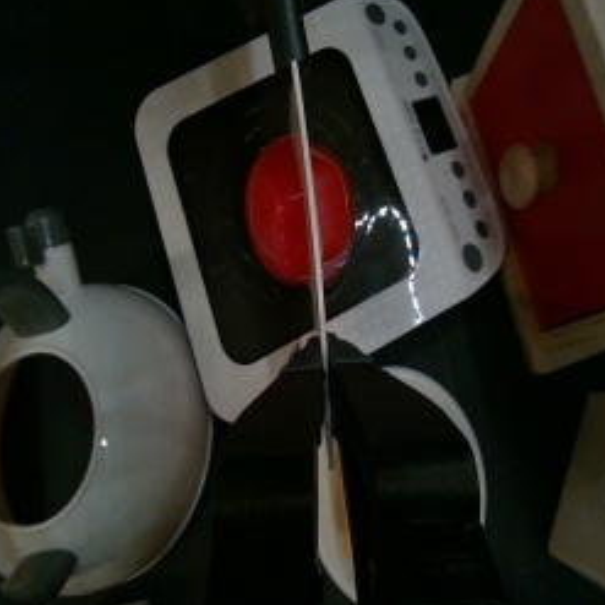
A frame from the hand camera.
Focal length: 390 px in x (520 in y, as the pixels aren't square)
Query: is the camera less than 60 centimetres away from the scale near column 202, row 138
Result: Yes.
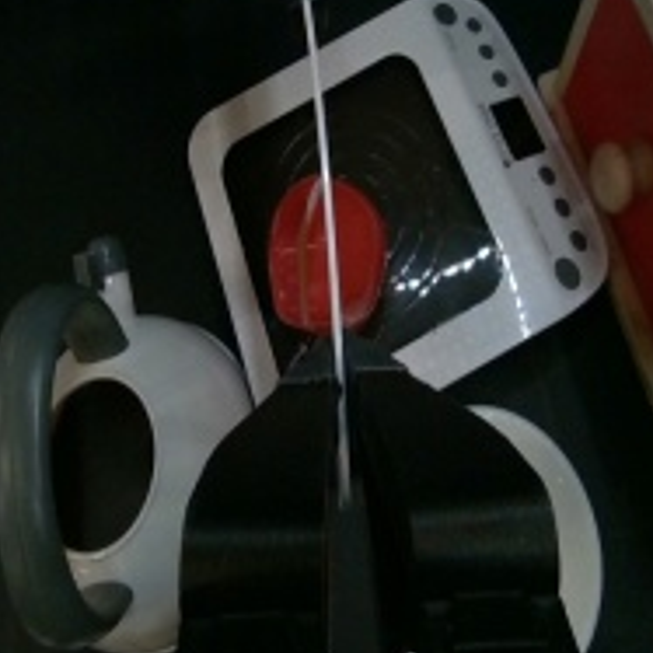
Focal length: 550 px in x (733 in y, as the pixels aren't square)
Query: is the camera less than 60 centimetres away from the white kitchen scale near column 508, row 103
Result: Yes.
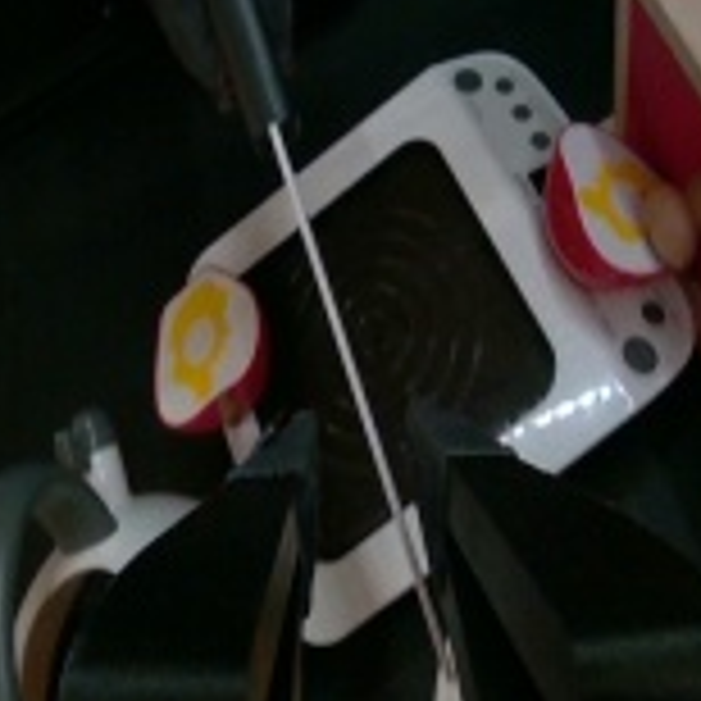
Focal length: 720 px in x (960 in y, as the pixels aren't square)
Query: is the camera less than 20 centimetres away from the surface at column 607, row 671
Result: Yes.
